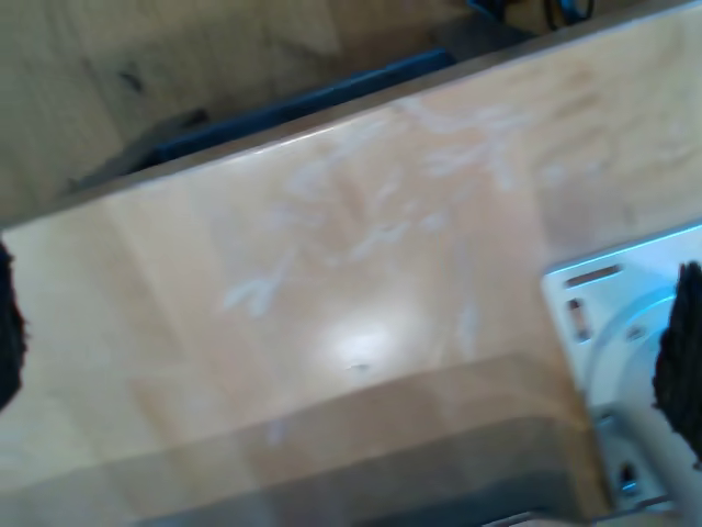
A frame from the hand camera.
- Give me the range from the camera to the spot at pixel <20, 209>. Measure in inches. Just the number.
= 41.3
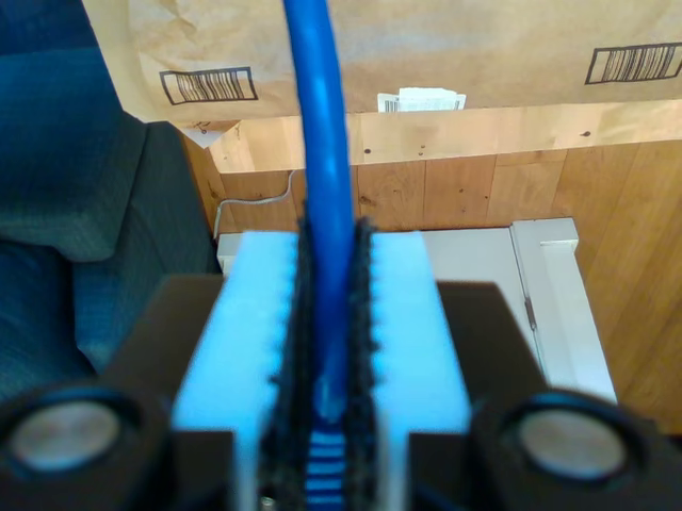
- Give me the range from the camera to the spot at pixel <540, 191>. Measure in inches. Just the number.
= 78.3
